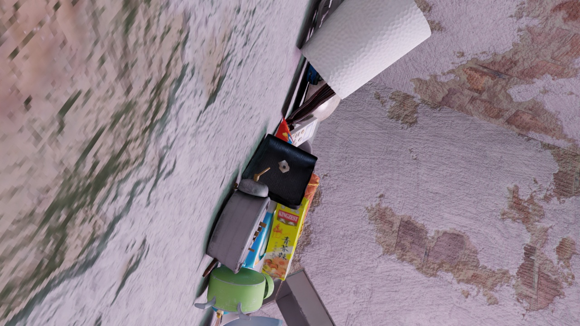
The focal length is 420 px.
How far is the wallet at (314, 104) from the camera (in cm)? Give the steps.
Opposite edges: (286, 121), (331, 88)
True size across the view: about 10.3 cm
Apparent size = sqrt((331 - 286)^2 + (121 - 88)^2) = 56 px
Depth = focal length * true size / apparent size = 420 * 10.3 / 56 = 77.2 cm
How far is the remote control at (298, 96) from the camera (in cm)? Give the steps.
Opposite edges: (310, 64), (289, 126)
True size across the view: about 14.0 cm
Apparent size = sqrt((310 - 289)^2 + (126 - 64)^2) = 65 px
Depth = focal length * true size / apparent size = 420 * 14.0 / 65 = 90.5 cm
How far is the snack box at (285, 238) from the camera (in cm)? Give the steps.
Opposite edges: (304, 197), (281, 280)
True size across the view: about 13.0 cm
Apparent size = sqrt((304 - 281)^2 + (280 - 197)^2) = 86 px
Depth = focal length * true size / apparent size = 420 * 13.0 / 86 = 63.5 cm
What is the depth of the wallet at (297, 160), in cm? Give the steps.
Opposite edges: (251, 157), (307, 185)
True size across the view: about 9.0 cm
Apparent size = sqrt((307 - 251)^2 + (185 - 157)^2) = 63 px
Depth = focal length * true size / apparent size = 420 * 9.0 / 63 = 60.0 cm
